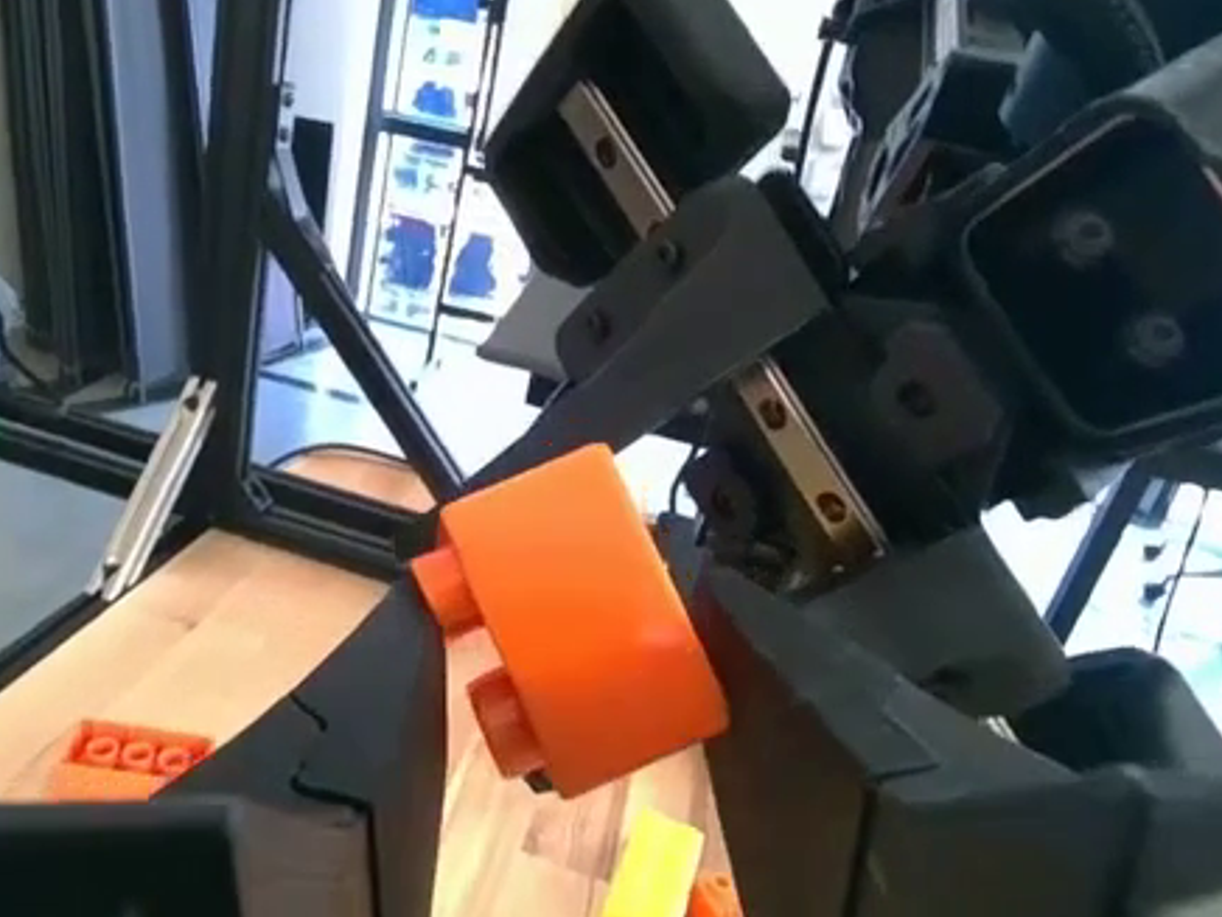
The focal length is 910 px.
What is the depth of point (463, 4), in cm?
309.9
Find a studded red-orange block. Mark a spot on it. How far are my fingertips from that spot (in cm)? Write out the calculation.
Where the fingertips would meet: pixel (569, 614), depth ≈ 10.9 cm
Studded red-orange block: pixel (595, 699), depth ≈ 9.3 cm
Ahead = object depth - fingertip depth = 9.3 - 10.9 = -1.6 cm
Right of the fingertips ≈ 0.1 cm
Down from the fingertips ≈ 0.6 cm
Straight-line distance = sqrt(ahead^2 + right^2 + down^2) = sqrt((-1.6)^2 + 0.1^2 + 0.6^2) = 1.7 cm
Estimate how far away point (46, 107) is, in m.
2.463
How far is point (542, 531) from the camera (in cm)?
9.6
